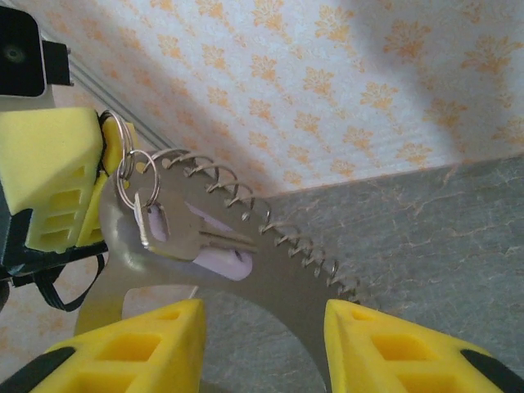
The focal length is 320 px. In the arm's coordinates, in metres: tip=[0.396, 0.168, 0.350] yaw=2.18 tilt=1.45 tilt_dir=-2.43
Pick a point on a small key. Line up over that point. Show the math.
Small key: pixel (208, 238)
Going straight down, the gripper lands: below the picture
Gap right in the picture ~ -0.008 m
Gap up in the picture ~ 0.020 m
Picture right, in the arm's axes = (cos(yaw), sin(yaw)) = (cos(2.18), sin(2.18)) = (-0.572, 0.820)
Picture up, in the arm's axes = (-sin(yaw), cos(yaw)) = (-0.820, -0.572)
Move = gap right * picture right + gap up * picture up = -0.008 * (-0.572, 0.820) + 0.020 * (-0.820, -0.572) = (-0.012, -0.018) m
Goal = tip + move = (0.396, 0.168) + (-0.012, -0.018) = (0.384, 0.150) m
Length of the move = sqrt((-0.012)**2 + (-0.018)**2) = 0.022 m
Lined up before the move (within 0.02 m)? 0.022 >= 0.02, so no
